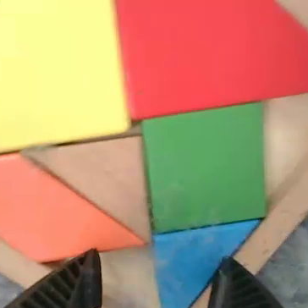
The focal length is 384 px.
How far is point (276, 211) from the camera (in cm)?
12.8
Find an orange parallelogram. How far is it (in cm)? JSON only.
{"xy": [22, 206], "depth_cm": 13.1}
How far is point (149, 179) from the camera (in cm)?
12.7
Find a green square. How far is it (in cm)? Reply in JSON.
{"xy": [205, 165], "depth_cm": 12.5}
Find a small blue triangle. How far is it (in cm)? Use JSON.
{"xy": [191, 258], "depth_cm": 13.2}
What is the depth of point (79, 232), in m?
0.133
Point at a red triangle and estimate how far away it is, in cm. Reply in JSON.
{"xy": [225, 50], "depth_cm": 11.7}
